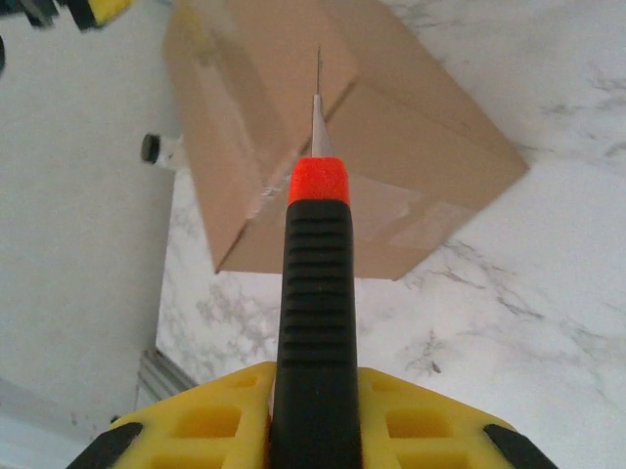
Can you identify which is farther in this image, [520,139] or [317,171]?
[520,139]

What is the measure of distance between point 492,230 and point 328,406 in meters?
0.238

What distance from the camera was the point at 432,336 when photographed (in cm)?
29.2

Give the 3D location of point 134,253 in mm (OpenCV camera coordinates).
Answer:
(-356, 32, 765)

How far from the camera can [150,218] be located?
30.69 inches

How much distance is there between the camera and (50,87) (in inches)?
25.95

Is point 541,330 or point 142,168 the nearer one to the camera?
point 541,330

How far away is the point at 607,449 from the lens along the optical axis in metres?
0.206

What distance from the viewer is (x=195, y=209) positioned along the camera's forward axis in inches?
25.66

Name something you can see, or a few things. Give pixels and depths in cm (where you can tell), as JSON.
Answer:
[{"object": "black utility knife", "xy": [314, 293], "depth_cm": 7.1}, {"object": "thin blade", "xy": [318, 103]}]

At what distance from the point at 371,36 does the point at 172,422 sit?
0.667ft

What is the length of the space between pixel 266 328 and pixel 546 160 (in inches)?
13.21

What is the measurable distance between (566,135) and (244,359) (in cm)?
41.7

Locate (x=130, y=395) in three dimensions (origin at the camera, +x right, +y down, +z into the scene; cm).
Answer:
(-37.3, 32.3, 78.2)

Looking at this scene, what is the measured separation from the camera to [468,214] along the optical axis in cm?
26.4

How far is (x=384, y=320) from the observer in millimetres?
328

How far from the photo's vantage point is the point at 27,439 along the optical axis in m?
0.375

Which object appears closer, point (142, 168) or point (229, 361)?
point (229, 361)
